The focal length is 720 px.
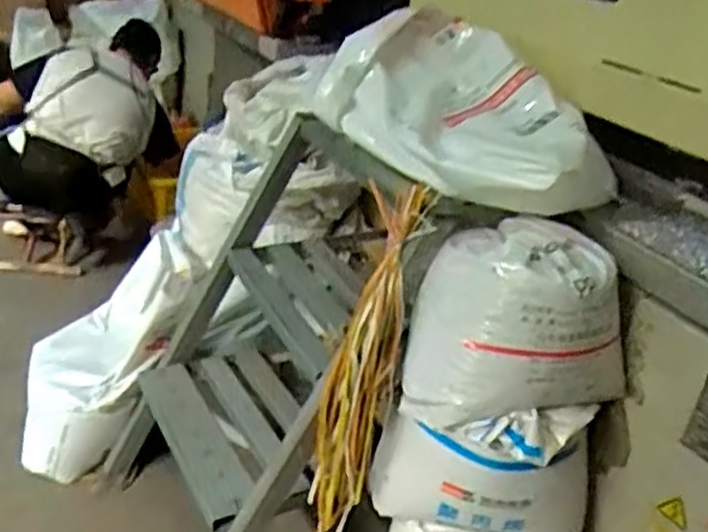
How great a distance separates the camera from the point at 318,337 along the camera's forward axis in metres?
1.775

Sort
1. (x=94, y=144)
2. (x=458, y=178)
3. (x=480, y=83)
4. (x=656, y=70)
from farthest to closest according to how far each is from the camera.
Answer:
(x=94, y=144)
(x=480, y=83)
(x=656, y=70)
(x=458, y=178)

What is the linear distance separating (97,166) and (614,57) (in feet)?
5.571

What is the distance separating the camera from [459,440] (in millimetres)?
1150

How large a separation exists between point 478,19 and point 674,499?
0.949 metres

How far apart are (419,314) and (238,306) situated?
655 mm

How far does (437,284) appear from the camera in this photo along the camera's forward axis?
1.158 metres

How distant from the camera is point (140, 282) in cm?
182.6

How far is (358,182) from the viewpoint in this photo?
173.2 cm

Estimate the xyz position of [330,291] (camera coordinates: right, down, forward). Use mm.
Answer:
(-58, 63, 1773)

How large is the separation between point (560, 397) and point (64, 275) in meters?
1.854

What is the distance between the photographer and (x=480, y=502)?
1198 mm

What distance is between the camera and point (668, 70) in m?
1.243

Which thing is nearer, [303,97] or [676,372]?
[676,372]

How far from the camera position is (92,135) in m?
2.279

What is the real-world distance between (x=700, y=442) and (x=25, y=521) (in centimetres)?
151.4

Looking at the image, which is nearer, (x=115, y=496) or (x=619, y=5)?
(x=619, y=5)

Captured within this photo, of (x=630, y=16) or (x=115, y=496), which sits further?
(x=115, y=496)

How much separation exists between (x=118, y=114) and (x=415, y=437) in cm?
159.1

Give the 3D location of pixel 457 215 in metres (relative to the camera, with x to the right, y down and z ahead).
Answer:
(0.166, -0.081, 1.149)

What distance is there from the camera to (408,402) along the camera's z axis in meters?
1.199

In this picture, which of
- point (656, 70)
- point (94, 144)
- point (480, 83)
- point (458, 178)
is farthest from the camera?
point (94, 144)

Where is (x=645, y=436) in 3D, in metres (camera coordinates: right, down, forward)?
(0.503, 0.294, 1.239)
